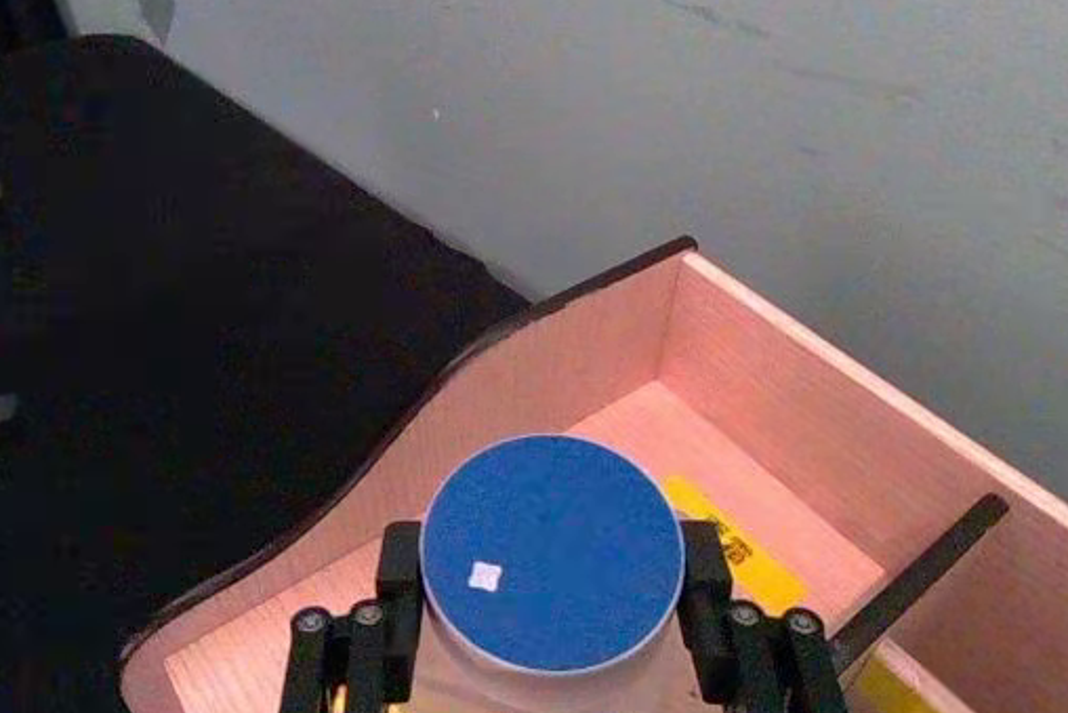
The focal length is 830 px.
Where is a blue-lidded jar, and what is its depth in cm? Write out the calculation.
Location: (553, 554)
Opposite edges: (421, 556), (684, 556)
Size in the image = 684 - 421 = 263 px
Actual size ≈ 4.6 cm
Depth = focal length * actual size / size in the image = 830 * 4.6 / 263 = 14.5 cm
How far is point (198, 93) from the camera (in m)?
0.619
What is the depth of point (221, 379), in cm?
39.5
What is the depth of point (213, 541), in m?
0.328
